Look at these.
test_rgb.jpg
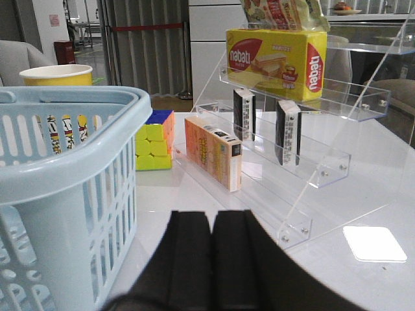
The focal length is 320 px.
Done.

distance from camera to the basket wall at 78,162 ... 20.1 centimeters
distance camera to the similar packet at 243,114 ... 48.6 centimeters
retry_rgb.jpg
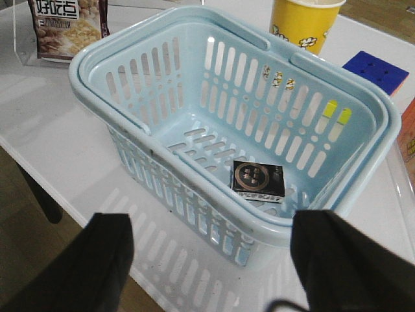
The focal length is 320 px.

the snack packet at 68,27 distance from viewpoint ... 57.9 centimeters
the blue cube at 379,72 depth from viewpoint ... 53.2 centimeters
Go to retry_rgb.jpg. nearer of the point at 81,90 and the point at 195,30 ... the point at 81,90
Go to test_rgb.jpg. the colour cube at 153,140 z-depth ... 55.6 centimeters
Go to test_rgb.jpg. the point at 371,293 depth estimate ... 32.3 centimeters
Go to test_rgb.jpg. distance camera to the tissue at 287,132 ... 40.4 centimeters
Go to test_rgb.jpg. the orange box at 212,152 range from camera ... 51.7 centimeters
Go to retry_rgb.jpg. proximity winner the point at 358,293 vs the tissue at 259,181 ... the point at 358,293
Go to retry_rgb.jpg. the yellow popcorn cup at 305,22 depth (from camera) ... 50.3 centimeters
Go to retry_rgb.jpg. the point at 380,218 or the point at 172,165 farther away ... the point at 380,218
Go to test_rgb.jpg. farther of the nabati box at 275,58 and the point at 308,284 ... the nabati box at 275,58
